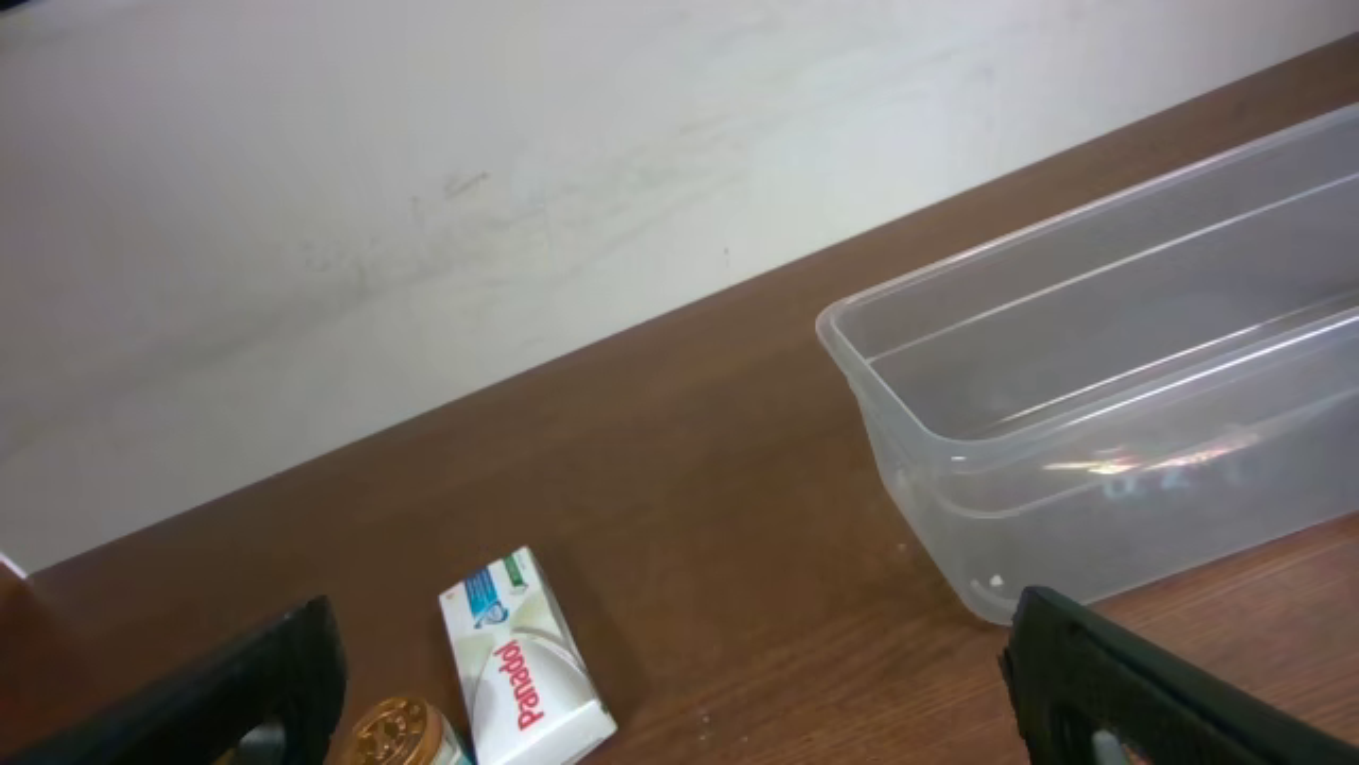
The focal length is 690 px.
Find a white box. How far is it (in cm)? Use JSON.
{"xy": [536, 708], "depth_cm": 27.2}
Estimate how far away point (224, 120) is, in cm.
51.6
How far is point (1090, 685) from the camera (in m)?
0.077
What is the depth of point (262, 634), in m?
0.080
